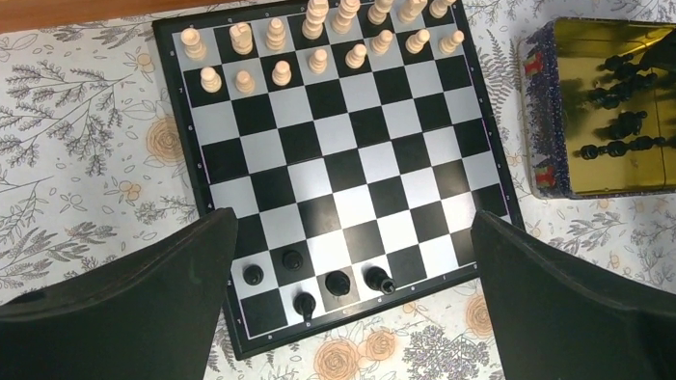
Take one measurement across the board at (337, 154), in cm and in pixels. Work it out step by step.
True span ≈ 27.7 cm
Endpoints: (194, 191), (492, 116)
Span in pixels = √((492 - 194)² + (191 - 116)²) = 307 px
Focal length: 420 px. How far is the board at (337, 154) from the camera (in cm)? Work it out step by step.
Distance from the camera = focal length × true span / span in pixels = 420 × 27.7 / 307 = 37.9 cm
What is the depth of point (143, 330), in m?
0.084
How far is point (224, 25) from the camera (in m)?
0.348
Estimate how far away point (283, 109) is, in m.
0.353
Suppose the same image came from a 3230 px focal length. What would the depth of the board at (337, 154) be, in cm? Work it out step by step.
Distance from the camera = focal length × true span / span in pixels = 3230 × 27.7 / 307 = 291.4 cm
